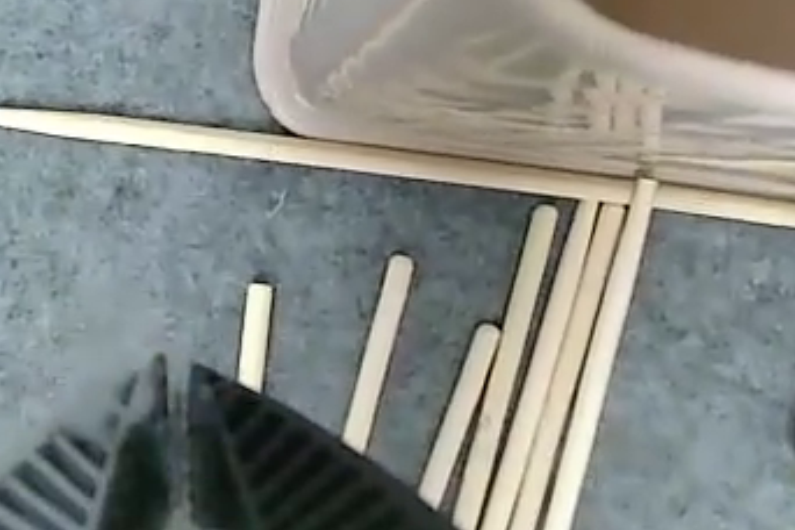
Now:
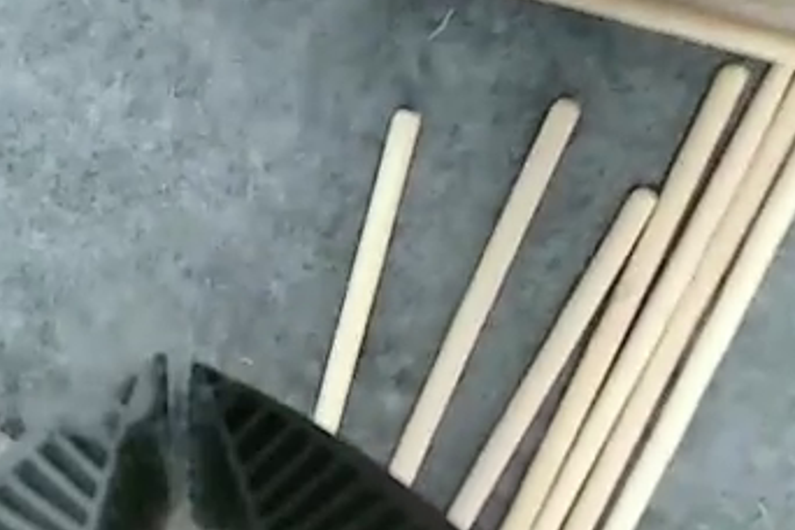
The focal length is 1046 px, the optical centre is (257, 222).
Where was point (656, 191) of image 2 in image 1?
[498, 324]
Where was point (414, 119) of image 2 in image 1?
[268, 287]
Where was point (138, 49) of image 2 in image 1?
[12, 260]
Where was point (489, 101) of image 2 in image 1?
[333, 264]
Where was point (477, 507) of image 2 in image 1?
out of view
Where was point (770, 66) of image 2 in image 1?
[578, 202]
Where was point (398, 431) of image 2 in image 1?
out of view
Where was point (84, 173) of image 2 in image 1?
out of view
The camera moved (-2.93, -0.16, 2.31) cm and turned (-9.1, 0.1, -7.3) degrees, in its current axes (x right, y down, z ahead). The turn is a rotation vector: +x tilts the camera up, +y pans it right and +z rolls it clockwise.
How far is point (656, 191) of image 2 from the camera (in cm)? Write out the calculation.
Match in image 1: (498, 324)
Lens distortion: small
With the camera's turn undone = (498, 324) rotated by (9.1, -0.1, 7.3) degrees = (491, 187)
Parallax in x = 491 − 656 = -165 px
Pixels from centre = 491 − 257 = 234 px
Depth = (focal length × move right − pixels from centre × move ahead) ÷ parallax = (1046 × (-2.93) − 234 × 2.31) ÷ (-165) = (-3064.78 − 540.54) ÷ (-165) = -3605.32 ÷ (-165) = 21.9 cm
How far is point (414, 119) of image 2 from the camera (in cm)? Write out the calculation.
Match in image 1: (268, 287)
Lens distortion: small
With the camera's turn undone = (268, 287) rotated by (9.1, -0.1, 7.3) degrees = (268, 122)
Parallax in x = 268 − 414 = -146 px
Pixels from centre = 268 − 257 = 11 px
Depth = (focal length × move right − pixels from centre × move ahead) ÷ parallax = (1046 × (-2.93) − 11 × 2.31) ÷ (-146) = (-3064.78 − 25.41) ÷ (-146) = -3090.19 ÷ (-146) = 21.2 cm
